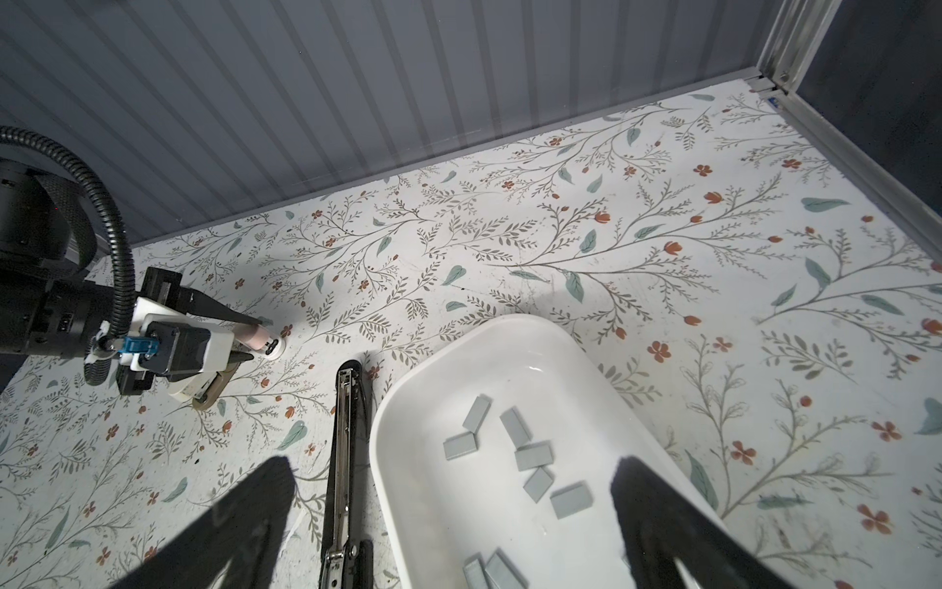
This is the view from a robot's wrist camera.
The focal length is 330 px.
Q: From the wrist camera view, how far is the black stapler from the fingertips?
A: Around 224 millimeters, I'd say.
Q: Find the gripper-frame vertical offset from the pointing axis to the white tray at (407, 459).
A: It's 139 millimeters down in the gripper's frame.
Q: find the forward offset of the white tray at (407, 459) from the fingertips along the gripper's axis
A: About 110 millimeters along the axis.
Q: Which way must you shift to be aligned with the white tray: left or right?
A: Pretty sure it's left.
